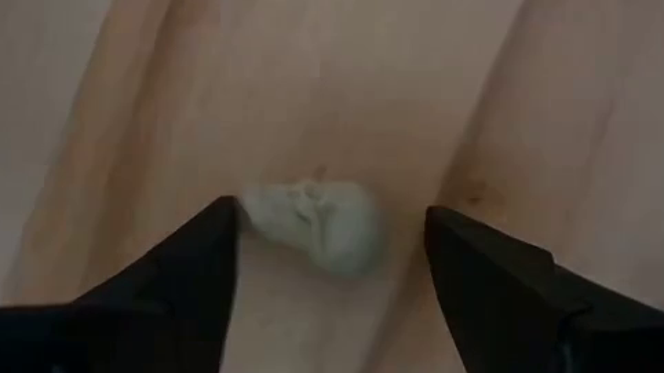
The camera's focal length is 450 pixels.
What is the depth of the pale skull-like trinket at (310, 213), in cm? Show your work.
Physical span ≈ 1.9 cm
Opposite edges: (308, 258), (312, 180)
Span in the image = √((312 - 308)² + (258 - 180)²) = 78 px
Distance = focal length × physical span / span in the image = 450 × 1.9 / 78 = 11.0 cm
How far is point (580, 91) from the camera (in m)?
0.113
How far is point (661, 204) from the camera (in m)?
0.115
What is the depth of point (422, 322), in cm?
11.5
